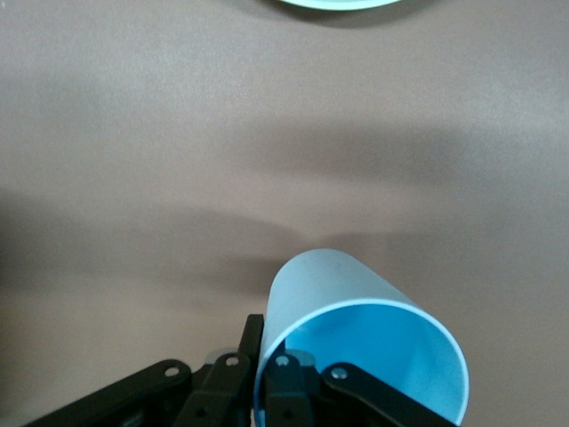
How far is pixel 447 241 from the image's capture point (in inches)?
9.11

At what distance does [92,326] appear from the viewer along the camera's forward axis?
251 millimetres

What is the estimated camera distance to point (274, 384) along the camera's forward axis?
0.337ft

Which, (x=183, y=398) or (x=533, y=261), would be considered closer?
(x=183, y=398)

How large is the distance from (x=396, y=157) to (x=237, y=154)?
100mm

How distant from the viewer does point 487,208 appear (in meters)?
0.23

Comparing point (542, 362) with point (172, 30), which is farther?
point (542, 362)

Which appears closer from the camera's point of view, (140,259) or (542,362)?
(140,259)

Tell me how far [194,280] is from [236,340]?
0.183 ft

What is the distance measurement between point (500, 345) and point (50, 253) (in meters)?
0.33

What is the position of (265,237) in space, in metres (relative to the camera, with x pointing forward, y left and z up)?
(0.231, 0.015, -0.014)

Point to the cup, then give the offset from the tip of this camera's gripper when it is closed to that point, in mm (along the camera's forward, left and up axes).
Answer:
[356, 311], offset (39, -51, 6)

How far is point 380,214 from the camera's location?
0.743 feet

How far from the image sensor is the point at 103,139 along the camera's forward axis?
0.699 ft

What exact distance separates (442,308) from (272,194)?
0.481ft

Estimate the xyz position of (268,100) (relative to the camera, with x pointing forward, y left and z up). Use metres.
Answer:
(0.207, 0.011, 0.070)

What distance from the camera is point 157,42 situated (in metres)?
0.20

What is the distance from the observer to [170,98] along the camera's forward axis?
0.677ft
